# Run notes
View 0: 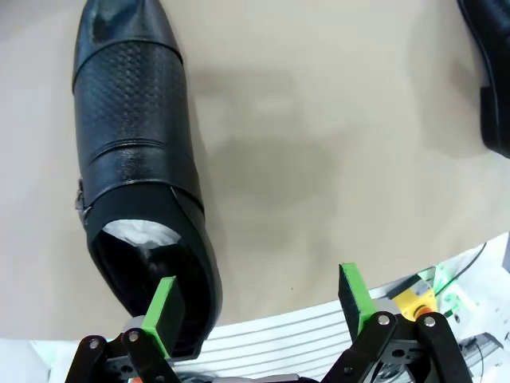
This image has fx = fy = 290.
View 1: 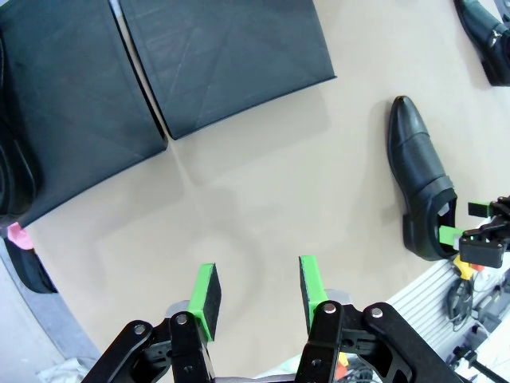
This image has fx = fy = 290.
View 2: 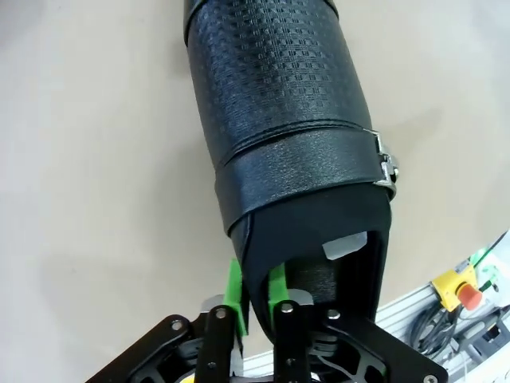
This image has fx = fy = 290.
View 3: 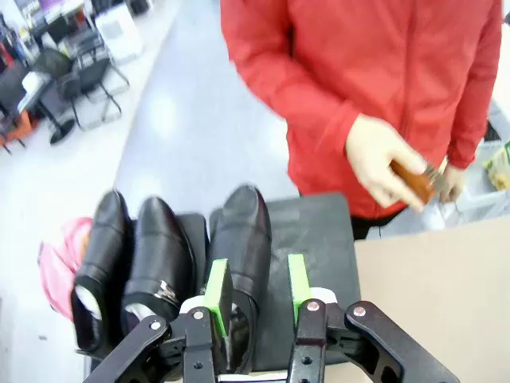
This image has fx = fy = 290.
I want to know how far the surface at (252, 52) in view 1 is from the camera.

approx. 29.6 cm

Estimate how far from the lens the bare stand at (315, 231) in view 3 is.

approx. 41.3 cm

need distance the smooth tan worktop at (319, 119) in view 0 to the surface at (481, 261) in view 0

approx. 49.4 cm

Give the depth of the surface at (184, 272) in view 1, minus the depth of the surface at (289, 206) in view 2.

28.5 cm

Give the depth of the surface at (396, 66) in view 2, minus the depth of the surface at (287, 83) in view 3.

-24.1 cm

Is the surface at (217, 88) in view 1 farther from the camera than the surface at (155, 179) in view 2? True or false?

true

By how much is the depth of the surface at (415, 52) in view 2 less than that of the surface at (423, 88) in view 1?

27.2 cm

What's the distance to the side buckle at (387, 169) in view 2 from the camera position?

approx. 10.7 cm

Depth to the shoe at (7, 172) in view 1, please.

approx. 18.3 cm

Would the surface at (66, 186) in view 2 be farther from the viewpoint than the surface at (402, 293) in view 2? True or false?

false

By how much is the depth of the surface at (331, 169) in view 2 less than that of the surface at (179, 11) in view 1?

15.6 cm

